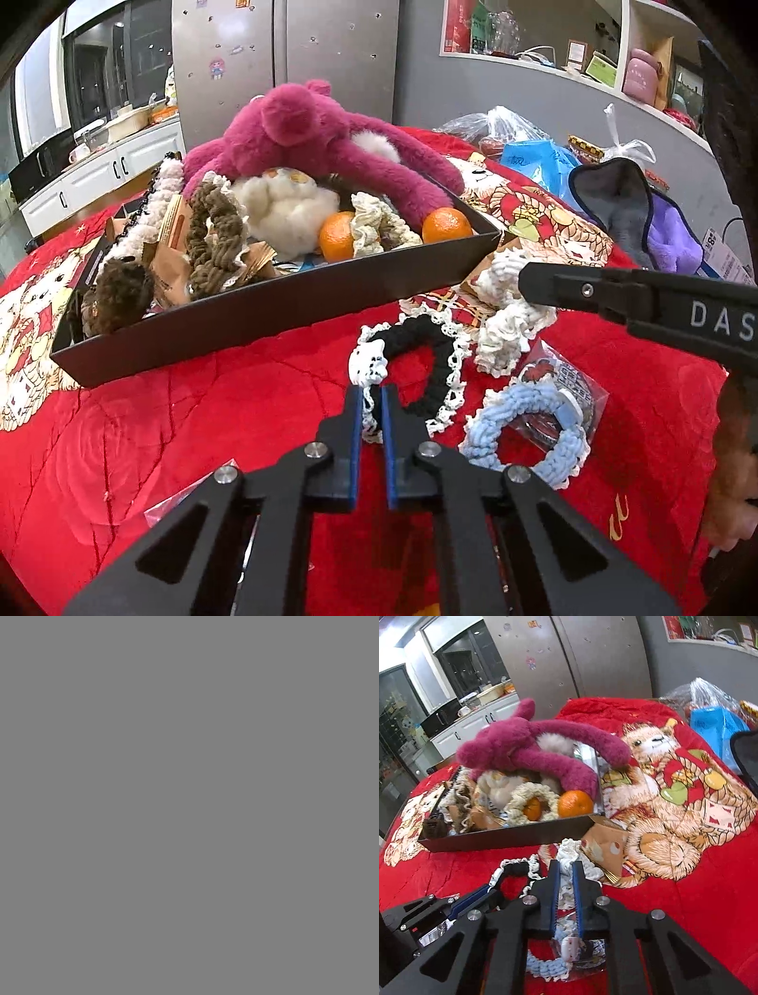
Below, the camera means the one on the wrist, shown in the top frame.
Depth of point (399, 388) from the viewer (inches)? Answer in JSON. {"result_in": 5.6}
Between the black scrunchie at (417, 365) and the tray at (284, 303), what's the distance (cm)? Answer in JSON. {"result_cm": 7.7}
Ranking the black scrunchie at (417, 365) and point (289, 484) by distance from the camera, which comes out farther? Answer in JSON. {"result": "black scrunchie at (417, 365)"}
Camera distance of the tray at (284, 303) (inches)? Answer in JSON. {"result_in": 5.8}
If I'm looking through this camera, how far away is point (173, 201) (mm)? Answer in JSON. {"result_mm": 168}
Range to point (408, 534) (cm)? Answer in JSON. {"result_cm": 9.5}
